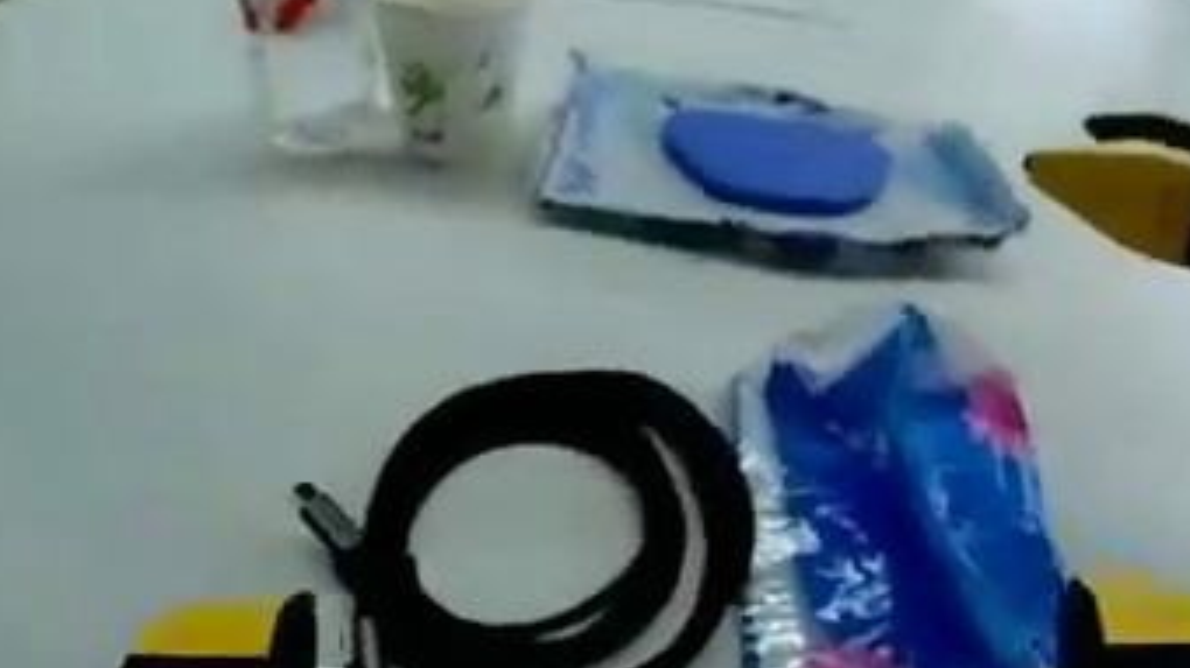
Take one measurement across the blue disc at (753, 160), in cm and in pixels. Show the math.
True size: about 10.3 cm
Endpoints: (667, 153), (887, 173)
Size in pixels = sqrt((887 - 667)^2 + (173 - 153)^2) = 221 px
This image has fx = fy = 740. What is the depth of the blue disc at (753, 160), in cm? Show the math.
Distance from the camera = focal length * true size / size in pixels = 740 * 10.3 / 221 = 34.5 cm
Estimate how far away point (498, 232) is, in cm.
29.0
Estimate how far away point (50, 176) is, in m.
0.280
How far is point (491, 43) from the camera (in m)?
0.278
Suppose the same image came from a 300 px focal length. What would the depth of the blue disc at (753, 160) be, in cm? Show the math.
Distance from the camera = focal length * true size / size in pixels = 300 * 10.3 / 221 = 14.0 cm
